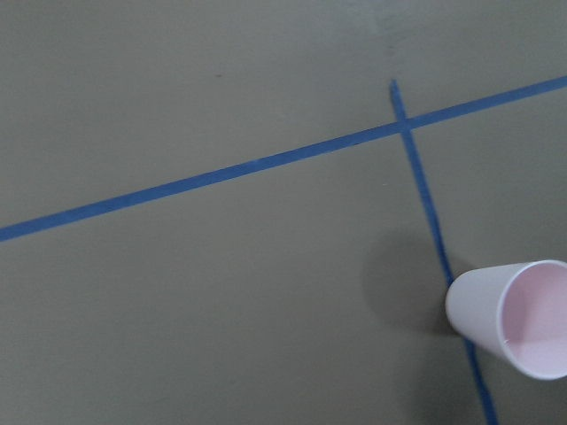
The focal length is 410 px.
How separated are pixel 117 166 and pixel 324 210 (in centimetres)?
17.1

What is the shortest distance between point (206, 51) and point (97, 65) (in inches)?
3.43

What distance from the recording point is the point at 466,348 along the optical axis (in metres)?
0.357

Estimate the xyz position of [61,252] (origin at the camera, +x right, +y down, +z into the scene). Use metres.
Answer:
(-0.170, 0.029, 0.315)

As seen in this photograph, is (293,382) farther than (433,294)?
No

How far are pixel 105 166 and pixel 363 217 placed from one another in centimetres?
21.4

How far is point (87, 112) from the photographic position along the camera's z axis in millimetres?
325

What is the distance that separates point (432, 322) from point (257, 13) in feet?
1.002

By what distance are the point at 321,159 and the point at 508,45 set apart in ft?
0.708

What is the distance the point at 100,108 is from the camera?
1.072 feet

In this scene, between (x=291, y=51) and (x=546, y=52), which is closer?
(x=291, y=51)

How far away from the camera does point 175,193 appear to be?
1.084 ft

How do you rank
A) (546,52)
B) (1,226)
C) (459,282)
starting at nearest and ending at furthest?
1. (1,226)
2. (459,282)
3. (546,52)

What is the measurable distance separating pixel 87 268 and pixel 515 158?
38.0 centimetres

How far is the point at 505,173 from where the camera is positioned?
0.376 metres

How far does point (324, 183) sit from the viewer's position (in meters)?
0.350

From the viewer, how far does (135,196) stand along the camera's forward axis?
326 millimetres

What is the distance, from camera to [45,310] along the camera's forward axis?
0.310m

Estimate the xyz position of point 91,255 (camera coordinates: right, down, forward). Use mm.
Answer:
(-148, 31, 318)

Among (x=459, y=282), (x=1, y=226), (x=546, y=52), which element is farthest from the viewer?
(x=546, y=52)

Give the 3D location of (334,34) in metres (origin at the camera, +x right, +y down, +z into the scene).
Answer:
(0.044, -0.158, 0.361)

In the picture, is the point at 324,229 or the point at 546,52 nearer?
the point at 324,229

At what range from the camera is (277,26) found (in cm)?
35.4
